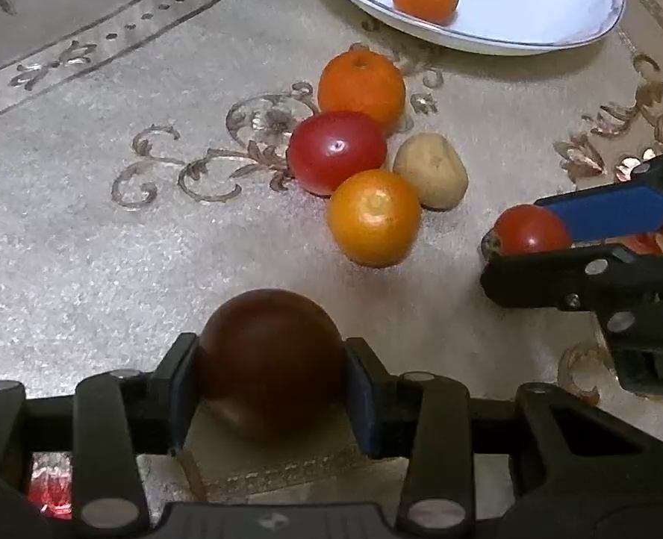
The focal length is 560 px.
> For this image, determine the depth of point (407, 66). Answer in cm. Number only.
24.2
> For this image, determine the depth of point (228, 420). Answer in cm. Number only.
13.2
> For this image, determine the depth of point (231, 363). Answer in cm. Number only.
12.8
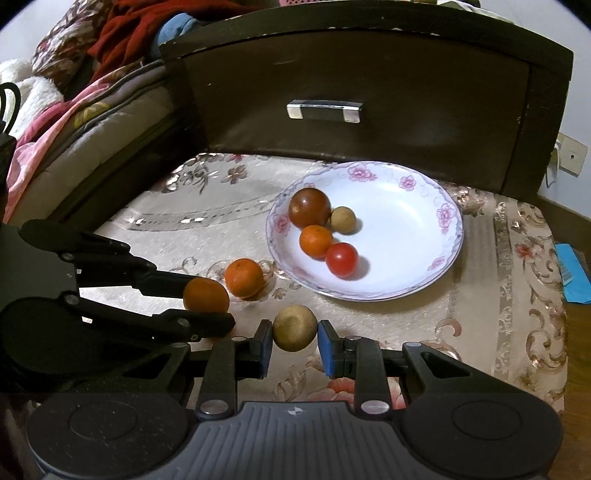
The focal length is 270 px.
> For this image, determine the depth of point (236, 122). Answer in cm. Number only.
36.8
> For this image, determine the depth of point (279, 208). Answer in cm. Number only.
27.2
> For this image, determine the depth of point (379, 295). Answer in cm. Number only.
18.5
